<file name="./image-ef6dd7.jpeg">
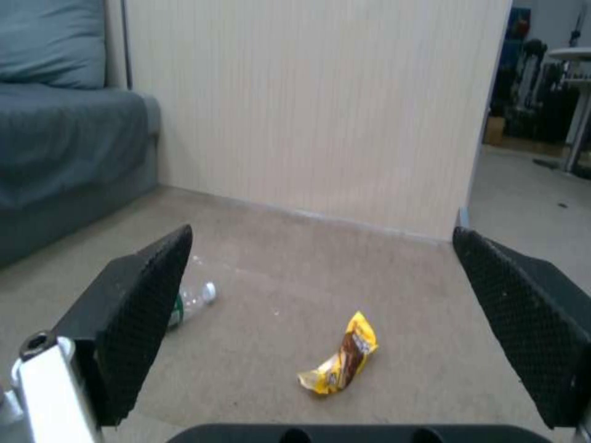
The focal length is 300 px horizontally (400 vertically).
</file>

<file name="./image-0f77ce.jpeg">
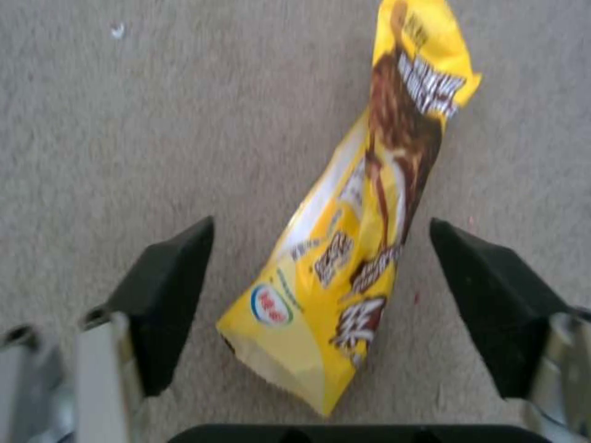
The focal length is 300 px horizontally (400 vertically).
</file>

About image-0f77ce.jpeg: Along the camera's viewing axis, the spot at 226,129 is 0.186 metres out.
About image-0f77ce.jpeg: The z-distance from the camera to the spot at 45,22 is 0.205 metres.
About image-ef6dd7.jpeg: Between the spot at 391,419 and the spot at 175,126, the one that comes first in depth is the spot at 391,419.
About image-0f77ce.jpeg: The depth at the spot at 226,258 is 0.165 metres.
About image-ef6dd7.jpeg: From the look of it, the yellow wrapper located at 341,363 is 0.580 metres from the camera.
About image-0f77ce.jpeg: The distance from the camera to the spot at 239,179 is 0.178 metres.
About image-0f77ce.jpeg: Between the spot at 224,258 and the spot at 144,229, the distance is 0.044 metres.
